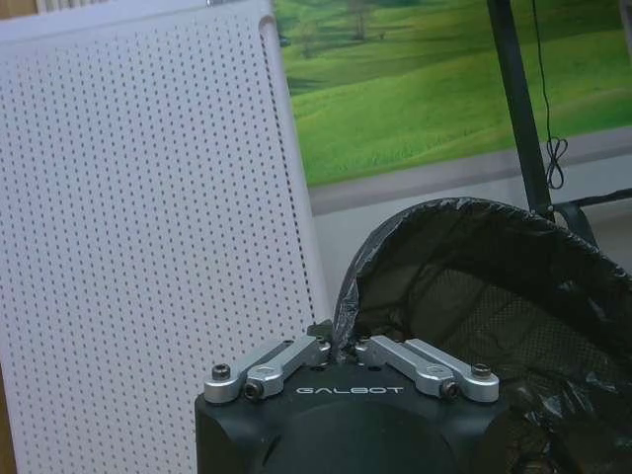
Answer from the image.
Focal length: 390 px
Input: Range to the trash bin near (474, 286) (cm)?
Output: Its depth is about 27.9 cm.
Input: Range to point (239, 143) (cm)?
Output: Its depth is about 64.6 cm.
Input: Range to point (280, 180) (cm)?
Output: Its depth is about 64.2 cm.
Input: Range to point (545, 260) (cm)?
Output: Its depth is about 26.4 cm.
Input: Range to point (416, 156) (cm)?
Output: Its depth is about 116.9 cm.
Input: Range to point (470, 242) (cm)?
Output: Its depth is about 26.3 cm.
